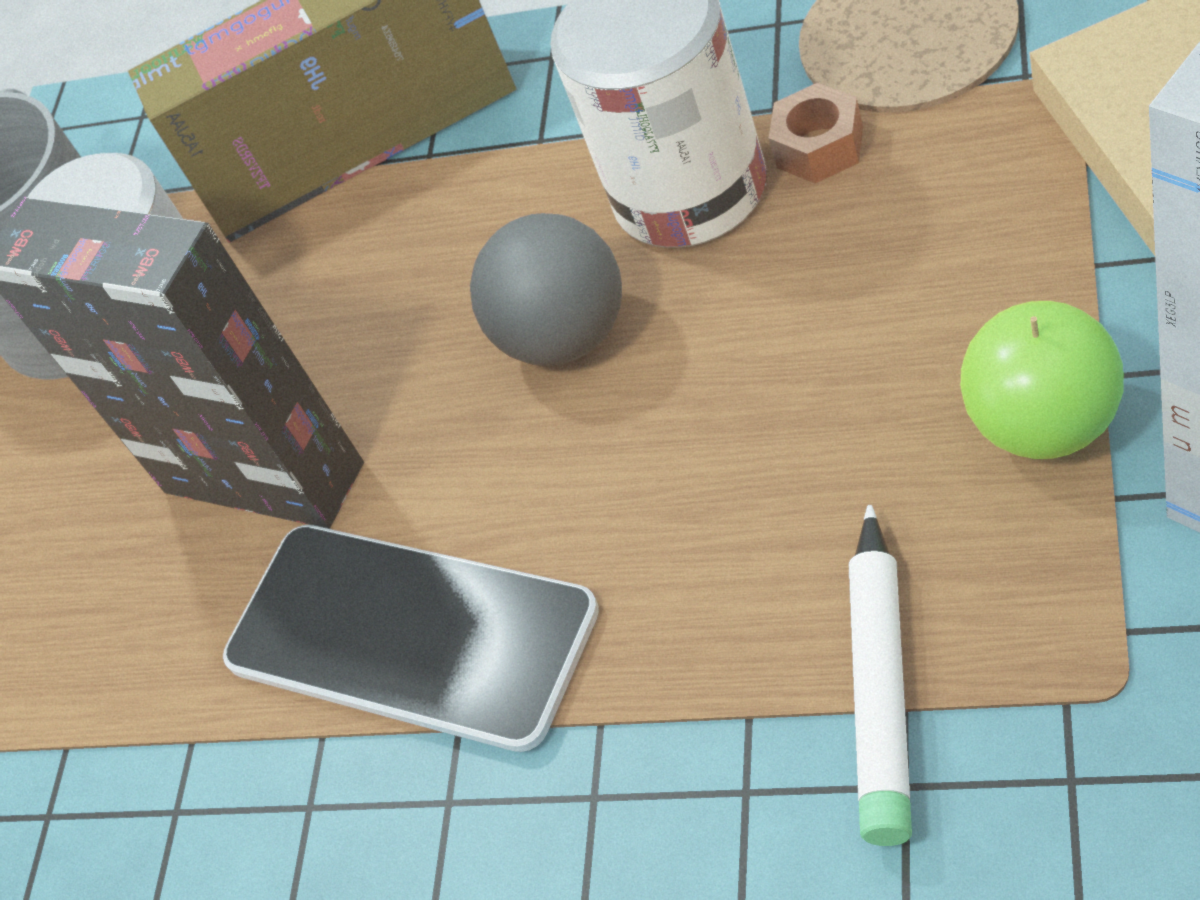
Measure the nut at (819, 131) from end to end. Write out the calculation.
Real size ≈ 4.2 cm
Edge pixels: (771, 145), (861, 120)
Apparent size = √((861 − 771)² + (145 − 120)²) = 93 px
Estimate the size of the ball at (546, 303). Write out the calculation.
Real size ≈ 6.5 cm
Edge pixels: (546, 213), (546, 365)
Apparent size = 365 − 213 = 152 px
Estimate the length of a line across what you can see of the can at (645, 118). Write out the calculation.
Real size ≈ 7.2 cm
Edge pixels: (584, 136), (744, 91)
Apparent size = √((744 − 584)² + (136 − 91)²) = 166 px
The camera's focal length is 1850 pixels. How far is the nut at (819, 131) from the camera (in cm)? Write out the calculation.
Distance = focal length × real size ÷ apparent size = 1850 × 4.2 ÷ 93 = 83.5 cm
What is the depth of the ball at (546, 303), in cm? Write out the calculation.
Distance = focal length × real size ÷ apparent size = 1850 × 6.5 ÷ 152 = 79.1 cm
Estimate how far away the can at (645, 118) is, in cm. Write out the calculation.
Distance = focal length × real size ÷ apparent size = 1850 × 7.2 ÷ 166 = 80.2 cm
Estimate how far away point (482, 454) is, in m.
0.811
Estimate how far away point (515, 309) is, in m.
0.781
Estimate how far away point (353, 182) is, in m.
0.934
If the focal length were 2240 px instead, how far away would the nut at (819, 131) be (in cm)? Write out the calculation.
Distance = focal length × real size ÷ apparent size = 2240 × 4.2 ÷ 93 = 101.2 cm
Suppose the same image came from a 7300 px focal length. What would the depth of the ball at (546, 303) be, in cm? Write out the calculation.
Distance = focal length × real size ÷ apparent size = 7300 × 6.5 ÷ 152 = 312.2 cm
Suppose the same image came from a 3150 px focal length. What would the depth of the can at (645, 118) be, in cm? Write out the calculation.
Distance = focal length × real size ÷ apparent size = 3150 × 7.2 ÷ 166 = 136.6 cm
